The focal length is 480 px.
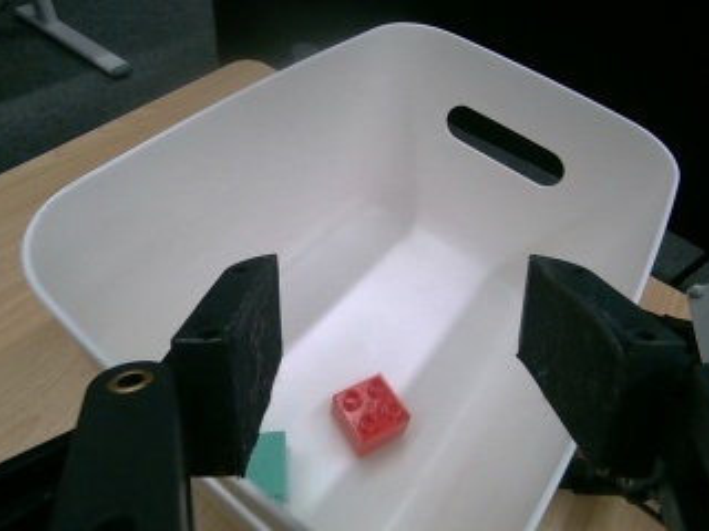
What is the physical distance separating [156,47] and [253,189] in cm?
166.0

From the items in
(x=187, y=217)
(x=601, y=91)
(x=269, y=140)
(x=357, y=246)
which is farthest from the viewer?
(x=601, y=91)

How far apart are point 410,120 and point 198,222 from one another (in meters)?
0.166

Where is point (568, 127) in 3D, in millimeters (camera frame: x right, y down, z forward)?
(121, -78, 271)

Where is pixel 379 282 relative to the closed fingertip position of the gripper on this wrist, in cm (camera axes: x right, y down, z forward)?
(0.8, 0.4, 22.9)

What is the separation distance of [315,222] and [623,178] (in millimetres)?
192

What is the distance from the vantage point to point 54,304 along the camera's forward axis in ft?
0.447

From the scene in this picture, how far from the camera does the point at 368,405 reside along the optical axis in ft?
0.843

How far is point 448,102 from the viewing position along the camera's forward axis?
30.6 centimetres

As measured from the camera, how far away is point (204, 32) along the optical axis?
1.747 m

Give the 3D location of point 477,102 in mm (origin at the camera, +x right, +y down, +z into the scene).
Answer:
(76, -100, 296)

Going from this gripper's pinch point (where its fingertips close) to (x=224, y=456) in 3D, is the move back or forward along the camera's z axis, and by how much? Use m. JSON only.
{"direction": "back", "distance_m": 0.037}

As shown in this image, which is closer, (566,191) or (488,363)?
(566,191)

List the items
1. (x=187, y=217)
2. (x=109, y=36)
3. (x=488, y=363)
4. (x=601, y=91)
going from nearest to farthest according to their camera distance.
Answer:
(x=187, y=217) < (x=488, y=363) < (x=601, y=91) < (x=109, y=36)

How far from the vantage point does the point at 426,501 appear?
251mm

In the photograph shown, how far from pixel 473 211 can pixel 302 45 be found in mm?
1140

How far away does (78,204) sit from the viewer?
0.168 metres

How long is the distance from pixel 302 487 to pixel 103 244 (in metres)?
0.158

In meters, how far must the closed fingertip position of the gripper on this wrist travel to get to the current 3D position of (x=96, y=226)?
0.126

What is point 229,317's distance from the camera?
7.6 centimetres

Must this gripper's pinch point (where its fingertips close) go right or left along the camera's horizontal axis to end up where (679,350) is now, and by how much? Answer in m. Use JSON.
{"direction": "right", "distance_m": 0.036}

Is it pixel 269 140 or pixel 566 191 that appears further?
pixel 566 191

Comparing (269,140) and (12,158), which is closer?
(269,140)

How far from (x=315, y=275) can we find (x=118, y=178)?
0.567 feet

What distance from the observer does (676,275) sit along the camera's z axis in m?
1.263

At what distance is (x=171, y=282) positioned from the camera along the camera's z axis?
0.237 m

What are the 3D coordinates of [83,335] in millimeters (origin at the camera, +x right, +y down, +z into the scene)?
(-75, 19, 132)
